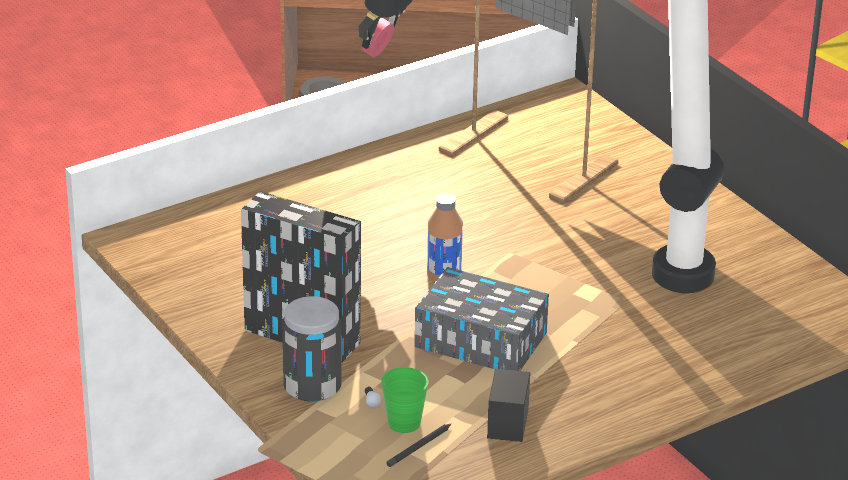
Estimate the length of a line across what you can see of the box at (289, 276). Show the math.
Physical size: about 18.2 cm
Opposite edges: (243, 276), (360, 276)
Size in the image = 360 - 243 = 117 px
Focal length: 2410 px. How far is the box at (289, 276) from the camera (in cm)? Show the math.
Distance from the camera = focal length * physical size / size in the image = 2410 * 18.2 / 117 = 374.9 cm
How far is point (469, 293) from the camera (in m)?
3.636
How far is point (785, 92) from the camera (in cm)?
550.5
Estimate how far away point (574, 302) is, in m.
3.750
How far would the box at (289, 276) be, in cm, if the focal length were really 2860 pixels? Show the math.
Distance from the camera = focal length * physical size / size in the image = 2860 * 18.2 / 117 = 444.9 cm
